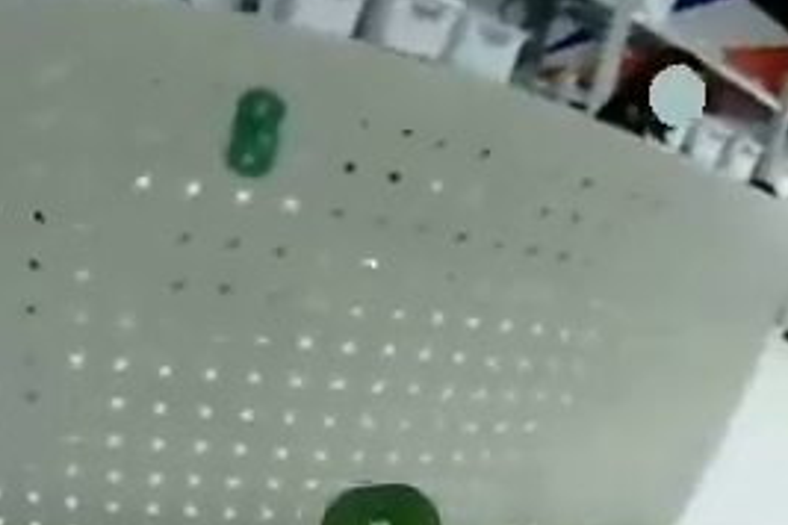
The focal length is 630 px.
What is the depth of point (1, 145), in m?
0.261
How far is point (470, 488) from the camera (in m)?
0.449
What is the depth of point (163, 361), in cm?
33.2
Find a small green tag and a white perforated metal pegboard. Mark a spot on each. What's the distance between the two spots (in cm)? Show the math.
Small green tag: pixel (258, 110), depth ≈ 29.9 cm
White perforated metal pegboard: pixel (140, 352), depth ≈ 32.5 cm
Offset in the image plane ≈ 14.2 cm
Depth offset = 32.5 − 29.9 = 2.6 cm
Straight-line distance = √(offset in the image plane² + depth offset²) = √(14.2² + 2.6²) = 14.4 cm
